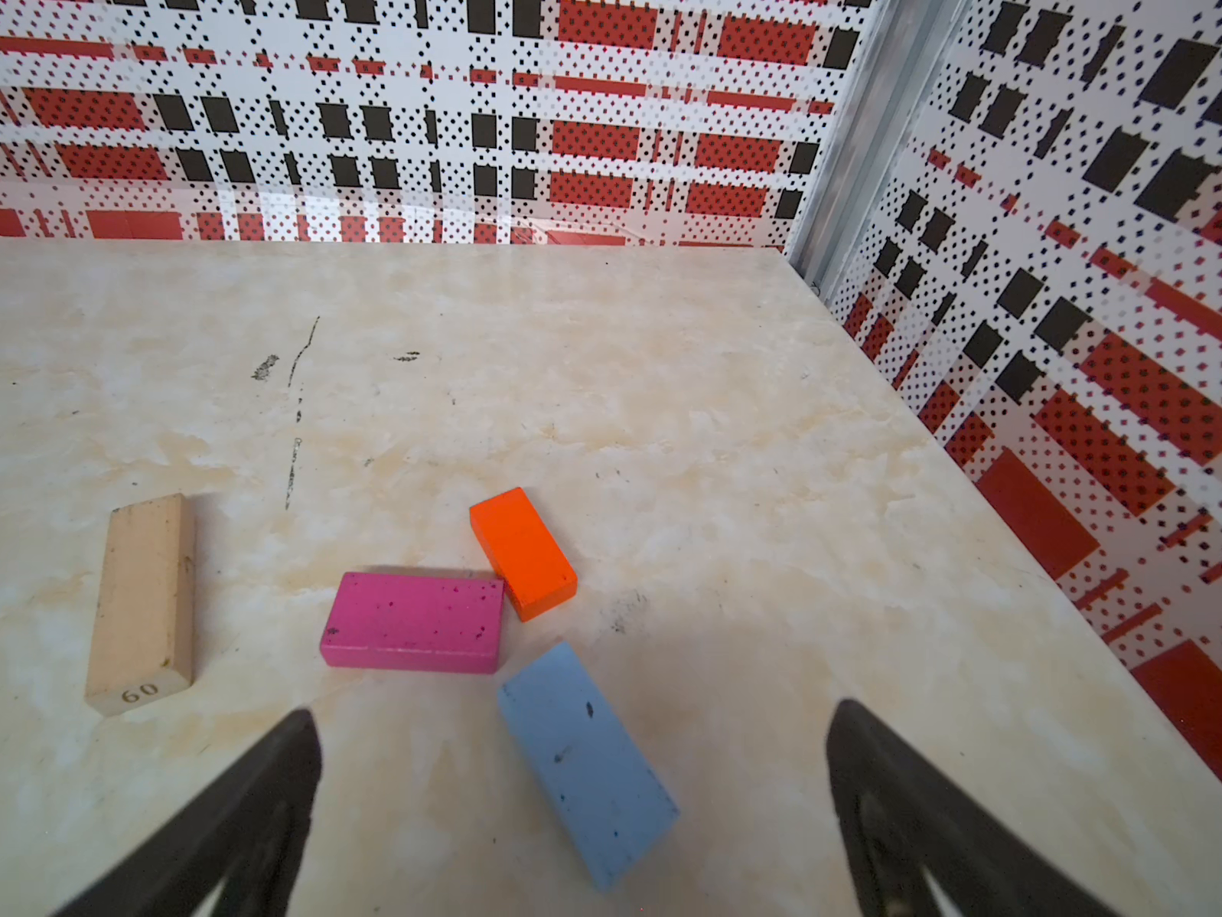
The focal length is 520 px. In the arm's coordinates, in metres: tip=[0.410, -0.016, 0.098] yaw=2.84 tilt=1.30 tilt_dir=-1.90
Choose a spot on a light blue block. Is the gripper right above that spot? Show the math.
Light blue block: at (587, 762)
Spot straight below the gripper: (539, 861)
Gap right in the image ≈ 0.013 m
Gap up in the image ≈ 0.021 m
Image right, in the arm's axes = (cos(yaw), sin(yaw)) = (cos(2.84), sin(2.84)) = (-0.955, 0.297)
Image up, in the arm's axes = (-sin(yaw), cos(yaw)) = (-0.297, -0.955)
Move = gap right × image right + gap up × image up = 0.013 × (-0.955, 0.297) + 0.021 × (-0.297, -0.955) = (-0.019, -0.016) m
New position = tip + move = (0.410, -0.016) + (-0.019, -0.016) = (0.391, -0.032) m
Distance to move = √((-0.019)² + (-0.016)²) = 0.025 m
Lined up (within 0.02 m)? 0.025 ≥ 0.02, so no
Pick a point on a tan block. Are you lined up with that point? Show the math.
Tan block: at (143, 604)
Spot straight below the gripper: (539, 861)
Gap right in the image ≈ -0.142 m
Gap up in the image ≈ 0.062 m
Image right, in the arm's axes = (cos(yaw), sin(yaw)) = (cos(2.84), sin(2.84)) = (-0.955, 0.297)
Image up, in the arm's axes = (-sin(yaw), cos(yaw)) = (-0.297, -0.955)
Move = gap right × image right + gap up × image up = -0.142 × (-0.955, 0.297) + 0.062 × (-0.297, -0.955) = (0.117, -0.101) m
New position = tip + move = (0.410, -0.016) + (0.117, -0.101) = (0.527, -0.117) m
Distance to move = √(0.117² + (-0.101)²) = 0.155 m
Lined up (within 0.02 m)? 0.155 ≥ 0.02, so no
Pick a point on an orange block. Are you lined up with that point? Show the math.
Orange block: at (522, 552)
Spot straight below the gripper: (539, 861)
Gap right in the image ≈ -0.011 m
Gap up in the image ≈ 0.092 m
Image right, in the arm's axes = (cos(yaw), sin(yaw)) = (cos(2.84), sin(2.84)) = (-0.955, 0.297)
Image up, in the arm's axes = (-sin(yaw), cos(yaw)) = (-0.297, -0.955)
Move = gap right × image right + gap up × image up = -0.011 × (-0.955, 0.297) + 0.092 × (-0.297, -0.955) = (-0.017, -0.091) m
New position = tip + move = (0.410, -0.016) + (-0.017, -0.091) = (0.393, -0.107) m
Distance to move = √((-0.017)² + (-0.091)²) = 0.093 m
Lined up (within 0.02 m)? 0.093 ≥ 0.02, so no
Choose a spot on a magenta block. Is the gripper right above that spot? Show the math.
Magenta block: at (413, 621)
Spot straight below the gripper: (539, 861)
Gap right in the image ≈ -0.048 m
Gap up in the image ≈ 0.061 m
Image right, in the arm's axes = (cos(yaw), sin(yaw)) = (cos(2.84), sin(2.84)) = (-0.955, 0.297)
Image up, in the arm's axes = (-sin(yaw), cos(yaw)) = (-0.297, -0.955)
Move = gap right × image right + gap up × image up = -0.048 × (-0.955, 0.297) + 0.061 × (-0.297, -0.955) = (0.028, -0.073) m
New position = tip + move = (0.410, -0.016) + (0.028, -0.073) = (0.438, -0.089) m
Distance to move = √(0.028² + (-0.073)²) = 0.078 m
Lined up (within 0.02 m)? 0.078 ≥ 0.02, so no
